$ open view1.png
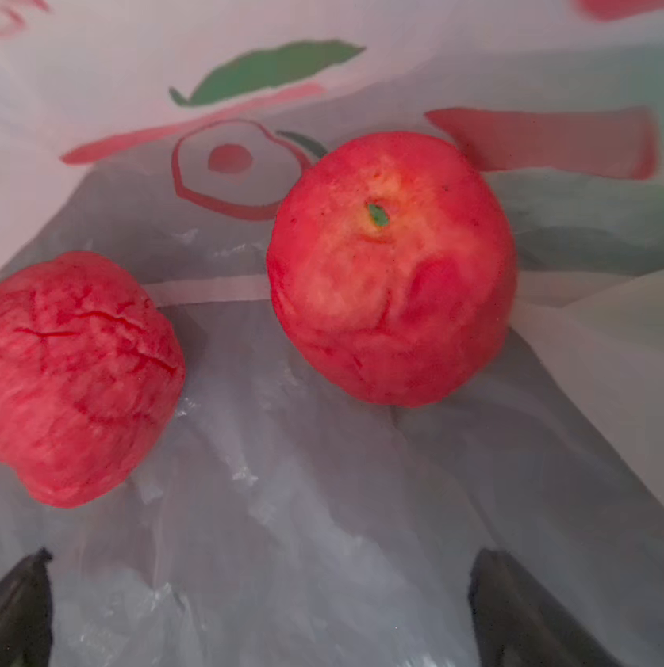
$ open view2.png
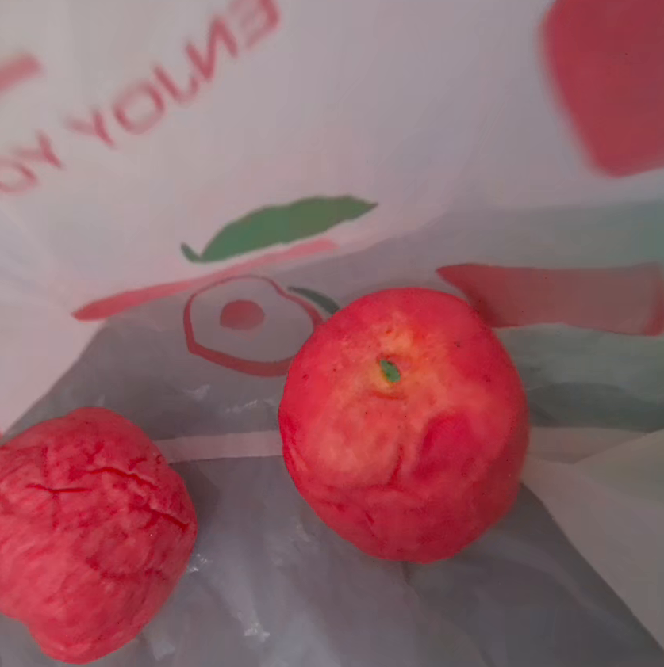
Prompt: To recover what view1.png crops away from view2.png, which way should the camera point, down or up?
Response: up

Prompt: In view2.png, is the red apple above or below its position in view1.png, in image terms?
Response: below

